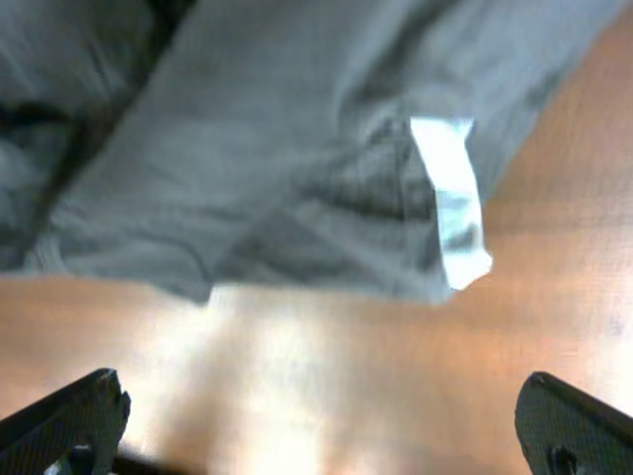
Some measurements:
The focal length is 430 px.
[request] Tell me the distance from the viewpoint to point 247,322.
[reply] about 386 mm
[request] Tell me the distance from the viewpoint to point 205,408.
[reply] about 474 mm
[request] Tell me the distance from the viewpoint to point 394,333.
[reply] about 318 mm
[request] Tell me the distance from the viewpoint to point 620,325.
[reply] about 244 mm
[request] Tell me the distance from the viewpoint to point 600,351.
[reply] about 255 mm
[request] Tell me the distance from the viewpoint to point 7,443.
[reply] about 62 mm
